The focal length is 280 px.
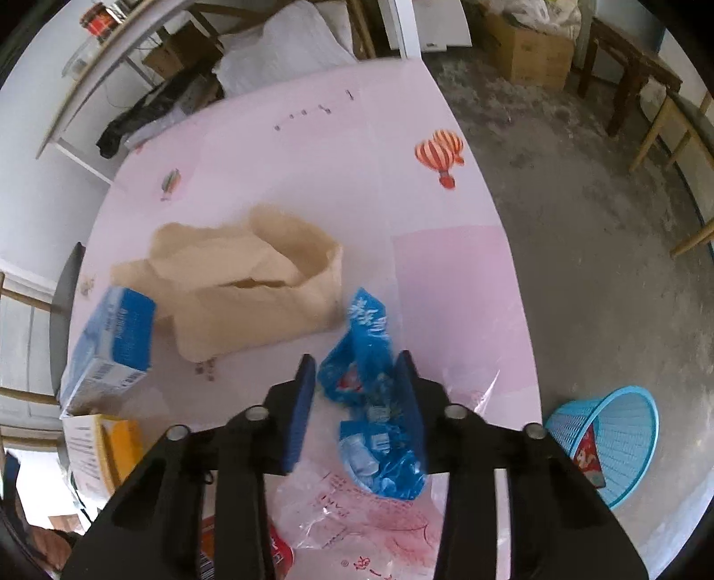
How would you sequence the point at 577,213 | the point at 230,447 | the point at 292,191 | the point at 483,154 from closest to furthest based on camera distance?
the point at 230,447 → the point at 292,191 → the point at 577,213 → the point at 483,154

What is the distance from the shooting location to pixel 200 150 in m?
0.258

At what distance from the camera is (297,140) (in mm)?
210

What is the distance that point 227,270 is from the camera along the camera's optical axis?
0.123 metres

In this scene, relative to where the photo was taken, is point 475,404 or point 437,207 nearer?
point 475,404

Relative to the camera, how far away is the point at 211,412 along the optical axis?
0.536 feet

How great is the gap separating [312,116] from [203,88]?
836 millimetres

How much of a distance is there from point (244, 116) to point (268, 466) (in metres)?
0.333

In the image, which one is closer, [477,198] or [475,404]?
[475,404]

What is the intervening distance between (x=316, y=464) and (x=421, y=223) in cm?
15.8

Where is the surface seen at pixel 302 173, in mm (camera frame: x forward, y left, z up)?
(197, 40, 94)

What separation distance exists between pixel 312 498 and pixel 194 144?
0.386 meters

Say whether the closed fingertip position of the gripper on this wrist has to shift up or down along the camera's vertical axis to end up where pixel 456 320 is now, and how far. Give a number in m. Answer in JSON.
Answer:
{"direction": "up", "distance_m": 0.023}

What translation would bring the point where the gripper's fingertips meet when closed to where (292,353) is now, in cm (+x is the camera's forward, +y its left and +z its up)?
(3.1, 3.8, 0.2)

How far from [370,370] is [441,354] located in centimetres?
4.5

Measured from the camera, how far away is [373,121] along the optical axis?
0.195m

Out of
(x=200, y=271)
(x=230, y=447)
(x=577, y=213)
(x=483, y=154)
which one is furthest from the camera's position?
(x=483, y=154)

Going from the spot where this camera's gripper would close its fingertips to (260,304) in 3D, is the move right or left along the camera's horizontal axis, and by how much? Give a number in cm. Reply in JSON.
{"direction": "left", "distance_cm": 4.9}

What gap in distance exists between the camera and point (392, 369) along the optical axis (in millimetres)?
118

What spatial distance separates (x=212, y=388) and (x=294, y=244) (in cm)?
11.6

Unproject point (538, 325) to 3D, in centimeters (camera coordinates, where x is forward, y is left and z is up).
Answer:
(52.6, -42.3, -7.0)

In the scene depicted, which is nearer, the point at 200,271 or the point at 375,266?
the point at 200,271

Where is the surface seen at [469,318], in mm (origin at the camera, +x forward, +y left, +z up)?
(140, -63, -13)

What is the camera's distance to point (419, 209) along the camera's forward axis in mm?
164

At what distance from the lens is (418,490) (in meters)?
0.093

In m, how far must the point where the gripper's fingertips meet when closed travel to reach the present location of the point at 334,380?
0.012

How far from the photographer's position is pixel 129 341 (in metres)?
0.101
